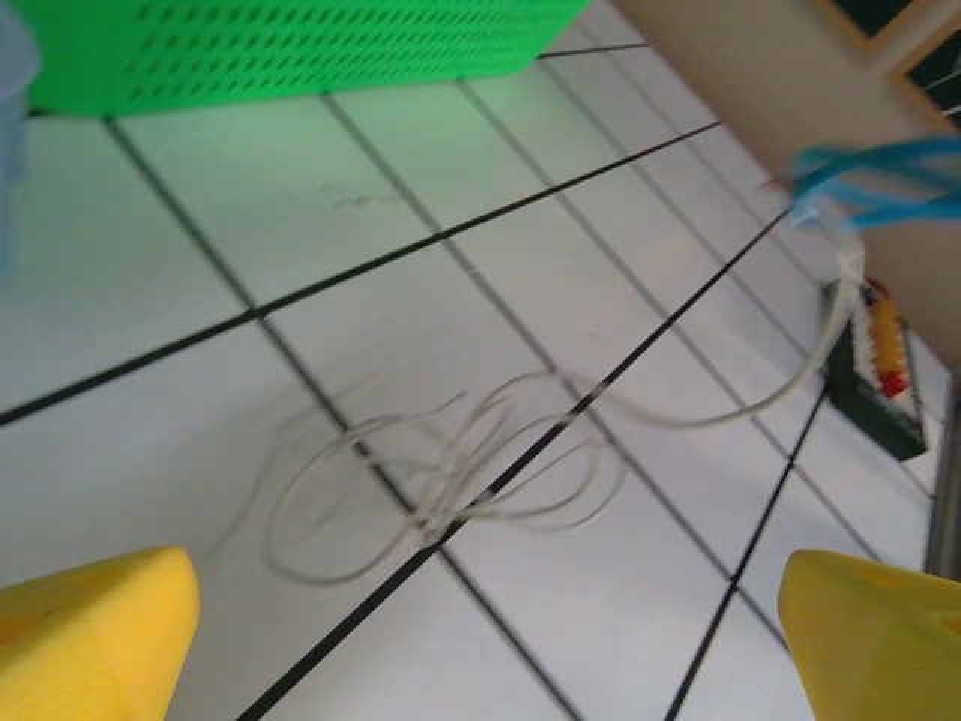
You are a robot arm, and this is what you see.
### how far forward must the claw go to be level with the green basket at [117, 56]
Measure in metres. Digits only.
0.139

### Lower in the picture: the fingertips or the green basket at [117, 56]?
the fingertips

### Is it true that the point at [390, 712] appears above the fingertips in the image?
no

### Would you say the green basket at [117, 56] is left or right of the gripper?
left

